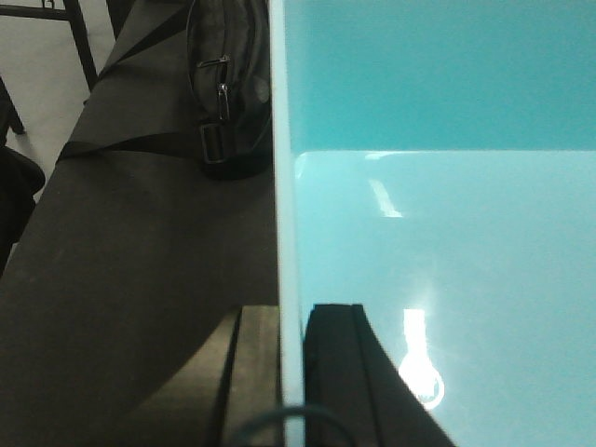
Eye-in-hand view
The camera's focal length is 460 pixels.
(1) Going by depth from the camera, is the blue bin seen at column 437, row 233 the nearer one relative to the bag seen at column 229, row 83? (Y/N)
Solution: Y
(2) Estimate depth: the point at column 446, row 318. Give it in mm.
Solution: I'd estimate 190 millimeters.
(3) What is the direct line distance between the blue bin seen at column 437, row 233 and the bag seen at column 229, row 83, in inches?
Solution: They're about 16.1 inches apart.
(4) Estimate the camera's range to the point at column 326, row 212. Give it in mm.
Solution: 207 millimeters, roughly.
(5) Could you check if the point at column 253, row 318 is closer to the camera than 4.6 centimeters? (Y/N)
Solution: N
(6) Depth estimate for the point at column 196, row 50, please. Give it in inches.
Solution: 24.5 inches from the camera.
